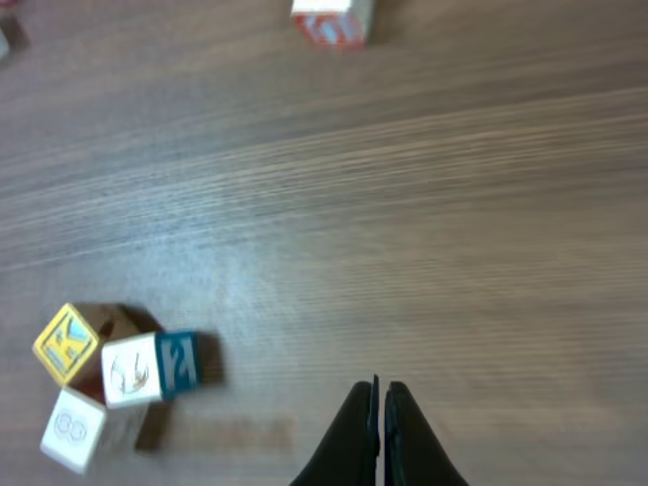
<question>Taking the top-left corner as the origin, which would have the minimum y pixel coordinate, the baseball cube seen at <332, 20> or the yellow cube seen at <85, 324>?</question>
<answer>The baseball cube</answer>
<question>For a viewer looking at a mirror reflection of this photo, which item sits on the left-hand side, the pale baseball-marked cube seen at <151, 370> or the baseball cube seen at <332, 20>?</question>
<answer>The baseball cube</answer>
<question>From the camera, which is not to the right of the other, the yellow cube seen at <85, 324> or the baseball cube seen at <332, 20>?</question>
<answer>The yellow cube</answer>
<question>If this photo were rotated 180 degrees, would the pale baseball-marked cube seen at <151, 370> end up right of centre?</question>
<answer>Yes</answer>
